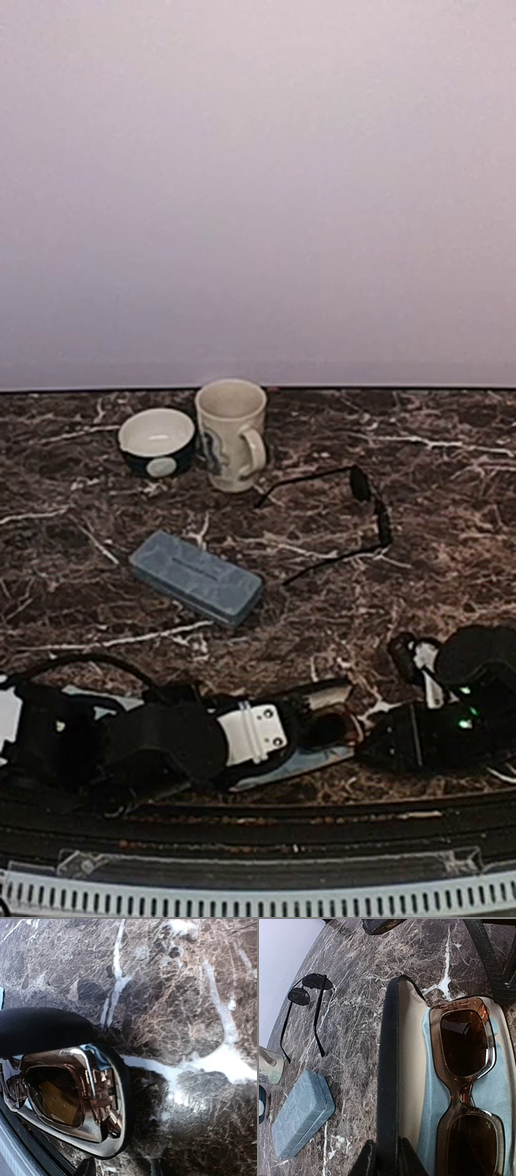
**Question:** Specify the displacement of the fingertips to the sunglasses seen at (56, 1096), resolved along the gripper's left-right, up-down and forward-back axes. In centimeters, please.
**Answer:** 3.6cm left, then 2.6cm up, then 2.5cm forward.

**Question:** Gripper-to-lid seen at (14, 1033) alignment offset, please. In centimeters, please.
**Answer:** 3.7cm left, then 6.9cm up.

